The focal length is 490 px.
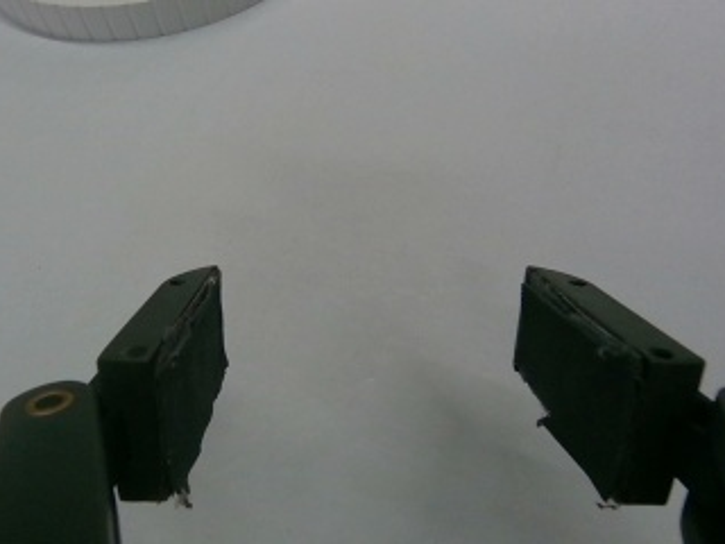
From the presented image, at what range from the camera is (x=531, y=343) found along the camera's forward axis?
0.095 metres

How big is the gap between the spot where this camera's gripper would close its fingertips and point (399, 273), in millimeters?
38

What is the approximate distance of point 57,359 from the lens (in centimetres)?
13.2

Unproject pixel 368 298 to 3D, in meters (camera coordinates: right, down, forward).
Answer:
(0.001, 0.008, 0.144)

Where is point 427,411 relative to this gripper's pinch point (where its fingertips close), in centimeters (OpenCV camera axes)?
(1.6, 2.9, 1.6)

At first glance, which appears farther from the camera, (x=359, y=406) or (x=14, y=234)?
(x=14, y=234)

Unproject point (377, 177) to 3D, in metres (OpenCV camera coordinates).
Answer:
(0.005, -0.032, 0.167)

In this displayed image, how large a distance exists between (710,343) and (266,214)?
133 mm

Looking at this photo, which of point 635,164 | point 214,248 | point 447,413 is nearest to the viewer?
point 447,413

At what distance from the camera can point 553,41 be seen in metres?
0.205

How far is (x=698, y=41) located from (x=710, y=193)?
0.263 ft

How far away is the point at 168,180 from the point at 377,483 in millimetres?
118

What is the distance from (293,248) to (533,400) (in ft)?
0.263

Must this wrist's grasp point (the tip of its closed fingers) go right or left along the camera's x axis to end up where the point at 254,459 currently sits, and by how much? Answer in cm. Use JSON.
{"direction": "left", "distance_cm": 2.8}

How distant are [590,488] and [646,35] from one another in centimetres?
18.2

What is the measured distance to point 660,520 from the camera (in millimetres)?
109

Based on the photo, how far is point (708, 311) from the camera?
0.476ft

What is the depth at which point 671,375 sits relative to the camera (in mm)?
68

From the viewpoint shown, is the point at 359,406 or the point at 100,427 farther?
the point at 359,406

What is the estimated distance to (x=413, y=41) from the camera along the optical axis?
20.4cm

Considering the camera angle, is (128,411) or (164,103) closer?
(128,411)

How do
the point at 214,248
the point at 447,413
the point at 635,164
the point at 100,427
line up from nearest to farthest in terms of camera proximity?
1. the point at 100,427
2. the point at 447,413
3. the point at 214,248
4. the point at 635,164

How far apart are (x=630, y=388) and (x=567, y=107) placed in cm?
14.4

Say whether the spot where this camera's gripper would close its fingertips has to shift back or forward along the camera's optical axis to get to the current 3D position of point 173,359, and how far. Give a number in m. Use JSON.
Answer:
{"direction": "back", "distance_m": 0.042}

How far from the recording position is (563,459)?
0.124m

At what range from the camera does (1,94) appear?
0.186 meters

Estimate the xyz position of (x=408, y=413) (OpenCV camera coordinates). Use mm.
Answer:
(12, 36, 128)
